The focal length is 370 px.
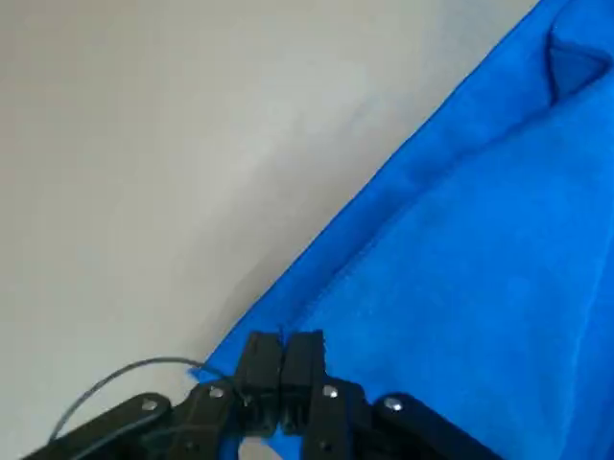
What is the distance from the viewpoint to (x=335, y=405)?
0.095 metres

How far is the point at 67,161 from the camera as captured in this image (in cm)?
23.0

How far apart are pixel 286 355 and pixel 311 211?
0.396 feet

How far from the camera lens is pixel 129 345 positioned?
0.248 m

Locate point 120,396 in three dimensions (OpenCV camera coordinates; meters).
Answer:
(-0.131, 0.112, 0.254)

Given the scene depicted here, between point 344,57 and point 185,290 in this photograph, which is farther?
point 185,290

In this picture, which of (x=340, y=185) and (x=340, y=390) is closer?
(x=340, y=390)

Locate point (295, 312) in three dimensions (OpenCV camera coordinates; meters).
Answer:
(-0.010, 0.050, 0.237)

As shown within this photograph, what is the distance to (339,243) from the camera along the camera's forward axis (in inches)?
9.17

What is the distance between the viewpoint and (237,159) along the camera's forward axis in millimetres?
228

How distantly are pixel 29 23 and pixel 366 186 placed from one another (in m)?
0.222

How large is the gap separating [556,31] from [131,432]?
0.275 metres

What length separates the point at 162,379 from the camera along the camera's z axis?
0.824 feet

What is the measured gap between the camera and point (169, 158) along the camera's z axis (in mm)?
229

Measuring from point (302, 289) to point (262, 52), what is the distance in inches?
5.78

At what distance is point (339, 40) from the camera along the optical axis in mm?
217

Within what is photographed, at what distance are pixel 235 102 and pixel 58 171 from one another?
0.120 metres

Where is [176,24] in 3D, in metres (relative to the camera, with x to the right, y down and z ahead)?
(-0.079, -0.124, 0.217)

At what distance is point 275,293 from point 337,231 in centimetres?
5.6

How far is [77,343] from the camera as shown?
248 millimetres

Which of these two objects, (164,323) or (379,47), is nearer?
(379,47)
